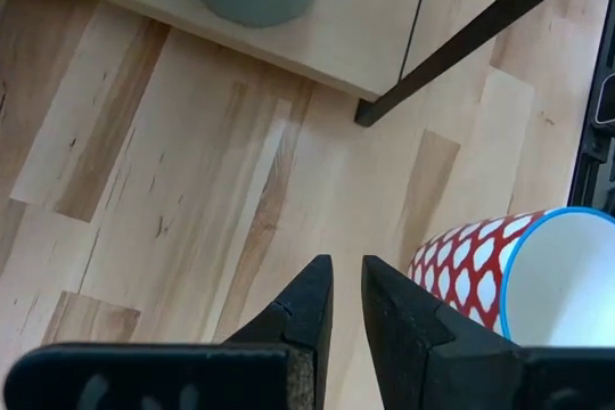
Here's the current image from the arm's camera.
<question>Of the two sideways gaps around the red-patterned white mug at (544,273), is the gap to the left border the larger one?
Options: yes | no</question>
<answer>yes</answer>
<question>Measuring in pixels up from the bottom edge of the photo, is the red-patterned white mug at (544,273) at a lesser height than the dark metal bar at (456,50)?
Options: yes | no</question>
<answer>yes</answer>
